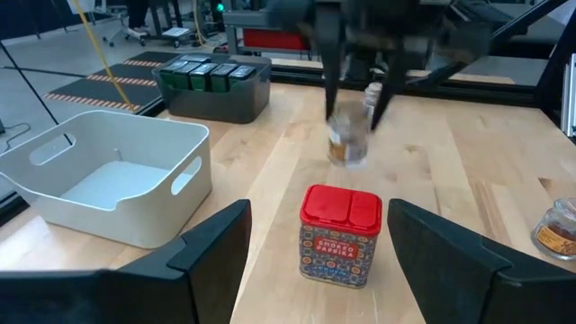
<question>If this photo were cut into a left photo and a right photo, which one, right or left, would the jar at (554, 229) mostly fit into?</question>
<answer>right</answer>
<question>If a marble started at the jar and rolled straight toward the right edge of the photo, would it cross the photo's centre line?</question>
<answer>no</answer>
